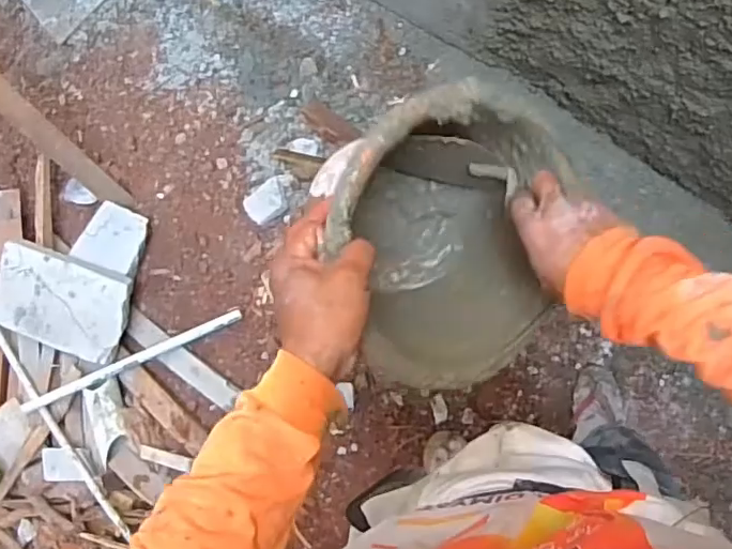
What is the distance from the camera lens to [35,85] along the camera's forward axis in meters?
1.779

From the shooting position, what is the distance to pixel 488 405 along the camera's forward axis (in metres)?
1.335

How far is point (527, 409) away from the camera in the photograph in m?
1.336

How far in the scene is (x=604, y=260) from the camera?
44.2 cm

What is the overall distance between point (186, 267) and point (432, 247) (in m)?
0.995

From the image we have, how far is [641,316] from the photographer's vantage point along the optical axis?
1.334 ft

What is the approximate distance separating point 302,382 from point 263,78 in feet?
4.450

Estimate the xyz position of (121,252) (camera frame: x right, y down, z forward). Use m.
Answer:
(-0.559, -0.041, 1.431)

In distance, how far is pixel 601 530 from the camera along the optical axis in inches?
11.85

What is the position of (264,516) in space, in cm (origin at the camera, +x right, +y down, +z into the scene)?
(-6.8, 15.7, 40.2)

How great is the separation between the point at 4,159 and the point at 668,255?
1856 millimetres

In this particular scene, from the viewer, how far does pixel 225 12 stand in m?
1.686

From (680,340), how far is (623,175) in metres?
1.064

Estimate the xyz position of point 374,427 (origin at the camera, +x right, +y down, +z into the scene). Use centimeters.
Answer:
(1.4, 31.6, 133.8)

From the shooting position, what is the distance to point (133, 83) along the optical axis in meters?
1.710

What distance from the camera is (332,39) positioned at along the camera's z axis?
1.597 m
